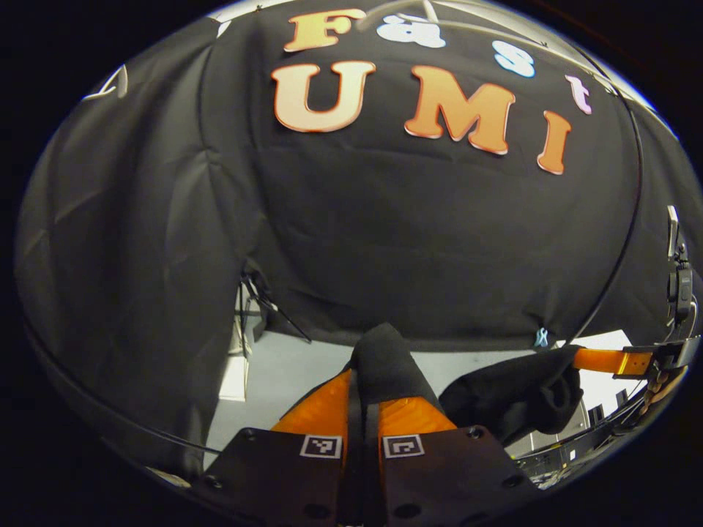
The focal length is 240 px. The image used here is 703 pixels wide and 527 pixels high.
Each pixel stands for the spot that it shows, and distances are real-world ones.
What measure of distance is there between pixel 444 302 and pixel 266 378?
1013 millimetres

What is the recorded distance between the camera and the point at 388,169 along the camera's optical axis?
2.348 feet

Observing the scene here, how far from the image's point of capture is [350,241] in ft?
2.968

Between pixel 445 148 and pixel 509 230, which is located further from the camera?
pixel 509 230

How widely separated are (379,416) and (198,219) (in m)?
0.931

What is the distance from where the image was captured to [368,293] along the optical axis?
41.69 inches

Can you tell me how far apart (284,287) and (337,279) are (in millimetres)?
279

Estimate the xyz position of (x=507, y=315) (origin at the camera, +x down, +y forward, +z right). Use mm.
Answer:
(332, 1071, 875)

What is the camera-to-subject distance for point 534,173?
0.626 metres

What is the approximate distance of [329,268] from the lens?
100.8 centimetres

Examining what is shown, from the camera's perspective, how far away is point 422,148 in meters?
0.652

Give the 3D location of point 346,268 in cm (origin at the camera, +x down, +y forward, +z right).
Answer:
(2.3, 99.2, -2.0)

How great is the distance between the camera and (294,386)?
1008 mm

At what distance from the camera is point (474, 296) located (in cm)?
100.5

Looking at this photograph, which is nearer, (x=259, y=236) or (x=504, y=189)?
(x=504, y=189)

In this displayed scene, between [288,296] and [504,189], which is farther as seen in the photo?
[288,296]

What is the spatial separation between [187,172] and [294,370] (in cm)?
115.4
